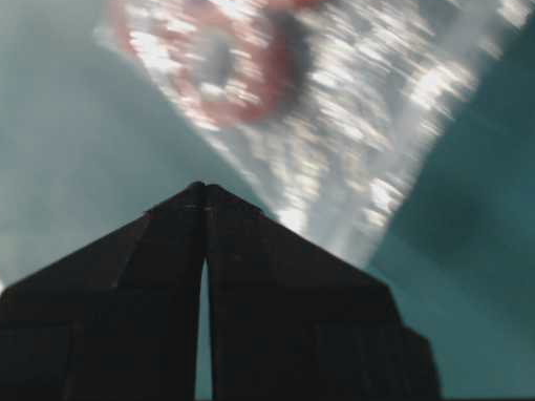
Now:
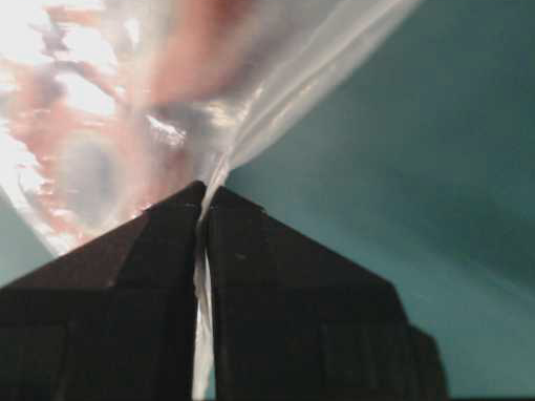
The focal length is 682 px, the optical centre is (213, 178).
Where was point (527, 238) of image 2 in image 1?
[495, 87]
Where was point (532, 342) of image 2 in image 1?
[494, 157]
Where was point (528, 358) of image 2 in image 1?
[491, 168]
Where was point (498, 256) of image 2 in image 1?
[478, 101]
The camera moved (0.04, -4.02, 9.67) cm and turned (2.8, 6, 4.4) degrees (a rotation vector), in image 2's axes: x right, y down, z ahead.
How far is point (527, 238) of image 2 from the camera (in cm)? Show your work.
In image 1: (495, 87)
Lens distortion: small
With the camera's turn undone = (495, 87) rotated by (-2.8, -6, -4.4) degrees = (407, 106)
Parallax in y = 106 - 238 = -132 px
Pixels from centre = 106 - 178 = -72 px
Depth = (focal length * move down - pixels from centre * move ahead) / parallax = (682 * (-4.02) - (-72) * 9.67) / (-132) = (-2741.64 - (-696.24)) / (-132) = -2045.4 / (-132) = 15.5 cm
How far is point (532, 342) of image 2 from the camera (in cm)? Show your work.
In image 1: (494, 157)
Lens distortion: small
With the camera's turn undone = (494, 157) rotated by (-2.8, -6, -4.4) degrees = (412, 172)
Parallax in y = 172 - 342 = -170 px
Pixels from centre = 172 - 178 = -6 px
Depth = (focal length * move down - pixels from centre * move ahead) / parallax = (682 * (-4.02) - (-6) * 9.67) / (-170) = (-2741.64 - (-58.02)) / (-170) = -2683.62 / (-170) = 15.8 cm
